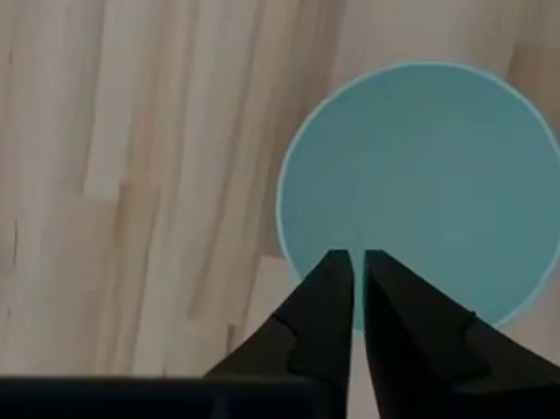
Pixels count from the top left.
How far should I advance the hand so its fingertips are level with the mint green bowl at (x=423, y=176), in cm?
20.9 cm

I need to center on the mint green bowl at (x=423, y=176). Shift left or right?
right

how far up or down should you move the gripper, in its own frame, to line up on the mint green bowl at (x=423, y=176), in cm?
4.7 cm down

